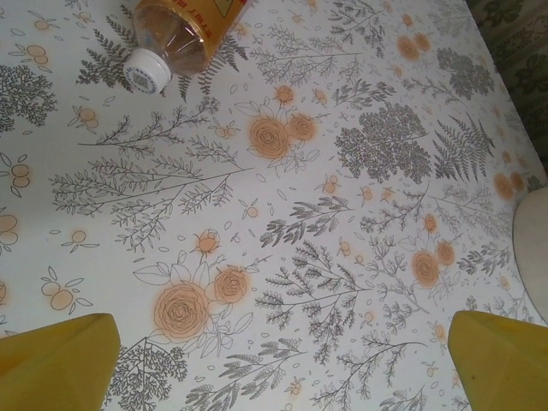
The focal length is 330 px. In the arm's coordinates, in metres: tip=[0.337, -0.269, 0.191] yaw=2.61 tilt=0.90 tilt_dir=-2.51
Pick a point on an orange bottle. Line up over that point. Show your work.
Orange bottle: pixel (181, 33)
Spot straight below the gripper: (175, 327)
Offset right in the picture ≈ -0.026 m
Offset up in the picture ≈ 0.205 m
Picture right, in the arm's axes = (cos(yaw), sin(yaw)) = (cos(2.61), sin(2.61)) = (-0.862, 0.507)
Picture up, in the arm's axes = (-sin(yaw), cos(yaw)) = (-0.507, -0.862)
Move = offset right × picture right + offset up × picture up = -0.026 × (-0.862, 0.507) + 0.205 × (-0.507, -0.862) = (-0.082, -0.190) m
New position = tip + move = (0.337, -0.269) + (-0.082, -0.190) = (0.255, -0.459) m
Length of the move = √((-0.082)² + (-0.190)²) = 0.207 m
Lined up to begin with (within 0.02 m)? 0.207 ≥ 0.02, so no
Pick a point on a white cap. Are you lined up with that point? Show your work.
White cap: pixel (147, 72)
Spot straight below the gripper: (175, 327)
Offset right in the picture ≈ -0.045 m
Offset up in the picture ≈ 0.171 m
Picture right, in the arm's axes = (cos(yaw), sin(yaw)) = (cos(2.61), sin(2.61)) = (-0.862, 0.507)
Picture up, in the arm's axes = (-sin(yaw), cos(yaw)) = (-0.507, -0.862)
Move = offset right × picture right + offset up × picture up = -0.045 × (-0.862, 0.507) + 0.171 × (-0.507, -0.862) = (-0.048, -0.170) m
New position = tip + move = (0.337, -0.269) + (-0.048, -0.170) = (0.289, -0.439) m
Length of the move = √((-0.048)² + (-0.170)²) = 0.177 m
Lined up (within 0.02 m)? 0.177 ≥ 0.02, so no
